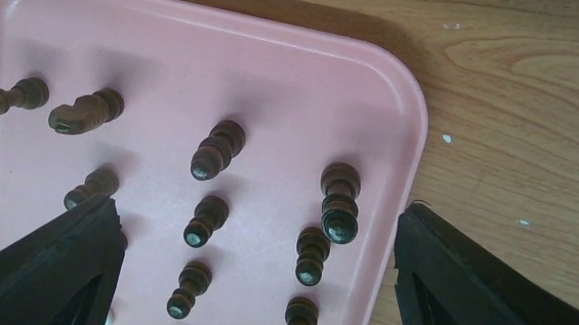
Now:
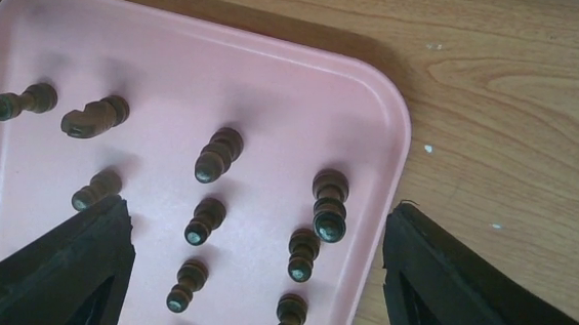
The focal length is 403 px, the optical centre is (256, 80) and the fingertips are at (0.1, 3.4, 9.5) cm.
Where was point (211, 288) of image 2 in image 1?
[215, 292]
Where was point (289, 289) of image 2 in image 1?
[298, 292]
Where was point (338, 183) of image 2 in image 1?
[349, 177]
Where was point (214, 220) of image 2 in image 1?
[216, 220]
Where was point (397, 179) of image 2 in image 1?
[413, 173]
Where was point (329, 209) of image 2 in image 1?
[339, 206]
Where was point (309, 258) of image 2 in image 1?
[319, 260]
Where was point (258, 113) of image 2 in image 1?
[261, 104]
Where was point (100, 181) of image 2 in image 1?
[95, 180]
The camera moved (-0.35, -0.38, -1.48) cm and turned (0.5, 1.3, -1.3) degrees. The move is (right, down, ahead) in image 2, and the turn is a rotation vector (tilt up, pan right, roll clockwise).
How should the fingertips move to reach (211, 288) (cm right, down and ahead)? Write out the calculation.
Same point in image 1: (215, 292)
Lens distortion: small
Without the rotation = (215, 292) rotated by (-0.5, -1.3, 1.3) degrees = (201, 296)
Disparity in x = 201 - 211 = -10 px
Pixels from centre = 201 - 256 = -55 px
Depth = (focal length × move right - pixels from centre × move ahead) / disparity = (403 × (-0.35) - (-55) × (-1.48)) / (-10) = (-141.05 - 81.4) / (-10) = -222.45 / (-10) = 22.2 cm
Right of the camera = (x - centre x) × depth / focal length = (211 - 256) × 22.2 / 403 = -2.5 cm
Down from the camera = (y - centre y) × depth / focal length = (288 - 80) × 22.2 / 403 = 11.5 cm
From the fingertips = (right, down, depth) - fingertips = (-2.5, 11.5, 22.2) - (0.1, 3.4, 9.5) = (-2.6, 8.1, 12.7) cm
Is that point where the fingertips would close? no
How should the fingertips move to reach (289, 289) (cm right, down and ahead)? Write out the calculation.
Same point in image 1: (298, 292)
Lens distortion: small
Without the rotation = (298, 292) rotated by (-0.5, -1.3, 1.3) degrees = (284, 297)
Disparity in y = 297 - 289 = 8 px, too small to triangulate
Depth ≈ 21.0 cm
Right of the camera = (x - centre x) × depth / focal length = (289 - 256) × 21.0 / 403 = 1.7 cm
Down from the camera = (y - centre y) × depth / focal length = (289 - 80) × 21.0 / 403 = 10.9 cm
From the fingertips = (right, down, depth) - fingertips = (1.7, 10.9, 21.0) - (0.1, 3.4, 9.5) = (1.6, 7.5, 11.5) cm
Is that point where the fingertips would close? no
